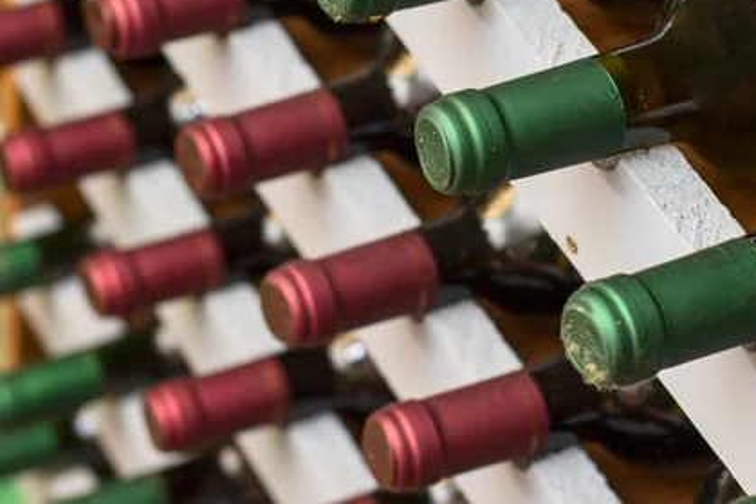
Operator: Length of the red foil capsule at (x=455, y=432) (longest side)?
Robot: 5.6 cm
Operator: Range to the green foil capsule at (x=672, y=313)?
Robot: 75.5 cm
